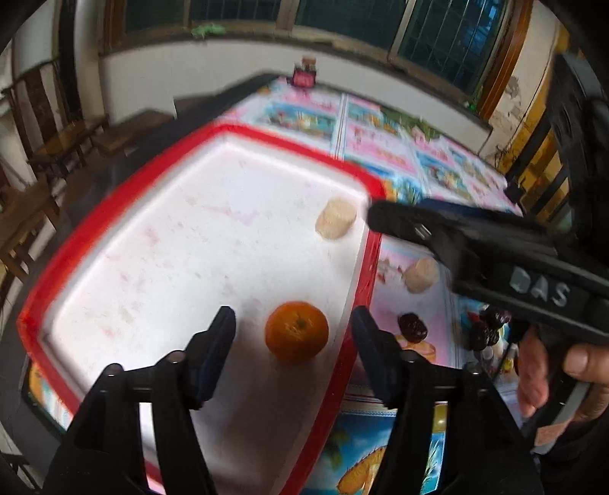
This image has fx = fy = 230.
Check which of the dark dried fruit at x=412, y=326 and the point at x=246, y=362 is farther from the camera.
the dark dried fruit at x=412, y=326
Check which of the point at x=381, y=71 and the point at x=95, y=230 is farther from the camera.
the point at x=381, y=71
Check which of the point at x=391, y=259 and the point at x=176, y=125 is farther from the camera.
the point at x=176, y=125
Based on this photo, what's the distance between the dark dried fruit at x=412, y=326 and the point at x=379, y=419? (Unit: cm)
7.3 centimeters
Checking: how far is the point at x=379, y=419 from my camera right now? (Unit: cm)
12.0 centimeters
Is the point at x=223, y=289 less than 7.5 centimeters away from where the picture was taken? Reply YES or NO.
NO
